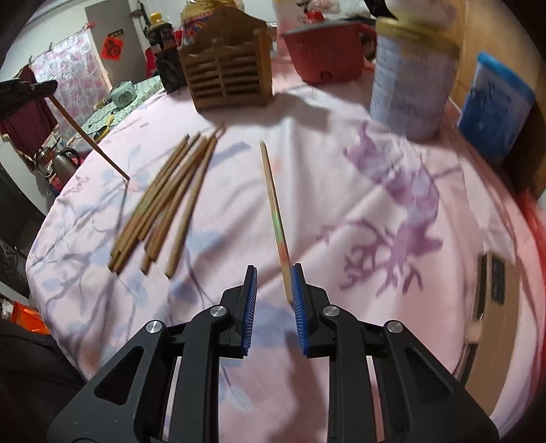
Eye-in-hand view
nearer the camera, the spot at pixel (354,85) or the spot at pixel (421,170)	the spot at pixel (421,170)
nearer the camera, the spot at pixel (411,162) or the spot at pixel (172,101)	the spot at pixel (411,162)
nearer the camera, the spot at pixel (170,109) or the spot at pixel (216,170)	the spot at pixel (216,170)
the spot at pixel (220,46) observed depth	24.6 centimeters
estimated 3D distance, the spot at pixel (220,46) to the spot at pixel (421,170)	34.6 centimeters
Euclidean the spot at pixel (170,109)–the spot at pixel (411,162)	48.7 centimeters
